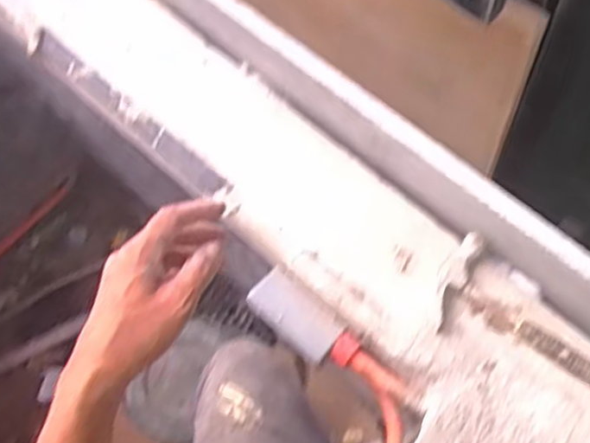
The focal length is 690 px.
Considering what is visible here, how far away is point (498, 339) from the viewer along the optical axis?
719mm

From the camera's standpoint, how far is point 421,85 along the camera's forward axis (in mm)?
1012

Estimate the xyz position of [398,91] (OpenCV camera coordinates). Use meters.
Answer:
(0.161, -0.202, 1.054)

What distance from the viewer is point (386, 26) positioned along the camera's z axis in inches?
38.96

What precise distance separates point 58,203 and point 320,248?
1570 millimetres

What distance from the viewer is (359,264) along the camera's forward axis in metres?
0.773

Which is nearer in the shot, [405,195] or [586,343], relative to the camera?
[586,343]

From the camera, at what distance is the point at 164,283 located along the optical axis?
1.711ft

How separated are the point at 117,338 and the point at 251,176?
0.376 m

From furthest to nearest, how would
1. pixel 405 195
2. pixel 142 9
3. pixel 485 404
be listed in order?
pixel 142 9 > pixel 405 195 > pixel 485 404

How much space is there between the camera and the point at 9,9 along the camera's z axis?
0.950m

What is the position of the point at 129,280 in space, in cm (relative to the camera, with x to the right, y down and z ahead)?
(-11.8, 4.2, 50.6)

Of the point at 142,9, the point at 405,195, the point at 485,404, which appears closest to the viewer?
the point at 485,404

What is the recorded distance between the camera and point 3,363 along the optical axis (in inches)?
77.99

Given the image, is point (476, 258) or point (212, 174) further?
point (212, 174)

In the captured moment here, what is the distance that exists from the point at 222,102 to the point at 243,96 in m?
0.027

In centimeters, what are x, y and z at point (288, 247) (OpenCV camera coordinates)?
(-0.7, 3.0, 78.7)

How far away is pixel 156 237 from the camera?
0.531 meters

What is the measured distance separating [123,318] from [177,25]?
541 millimetres

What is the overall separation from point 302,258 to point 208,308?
105.9 cm

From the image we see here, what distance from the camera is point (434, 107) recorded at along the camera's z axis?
1021mm

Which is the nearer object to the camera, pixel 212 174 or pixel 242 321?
pixel 212 174
